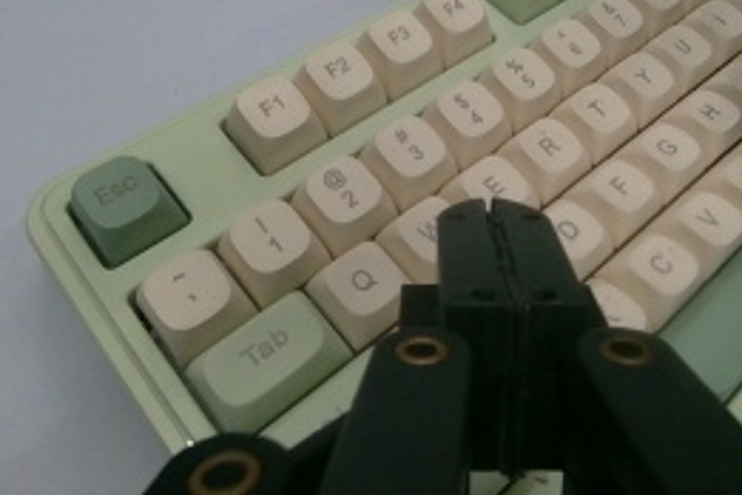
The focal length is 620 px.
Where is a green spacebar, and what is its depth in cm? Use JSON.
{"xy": [723, 334], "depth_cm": 12.9}
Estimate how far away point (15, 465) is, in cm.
13.3
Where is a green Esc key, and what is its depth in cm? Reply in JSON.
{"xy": [129, 211], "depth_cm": 12.5}
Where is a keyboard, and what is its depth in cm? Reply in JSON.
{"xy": [555, 86], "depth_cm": 15.9}
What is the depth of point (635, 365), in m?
0.068
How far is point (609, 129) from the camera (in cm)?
15.4
